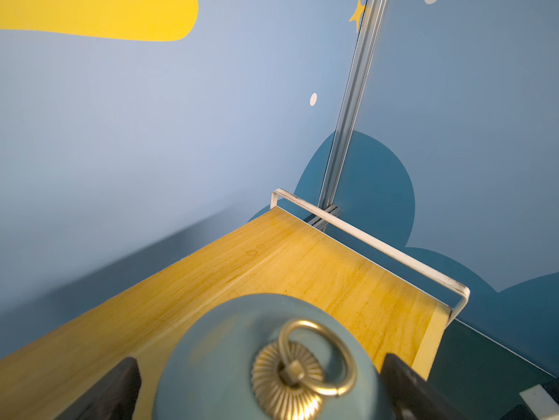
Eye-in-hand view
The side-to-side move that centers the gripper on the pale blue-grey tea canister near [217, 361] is fourteen millimetres to the left.
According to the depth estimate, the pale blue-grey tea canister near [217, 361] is eighty millimetres from the camera.
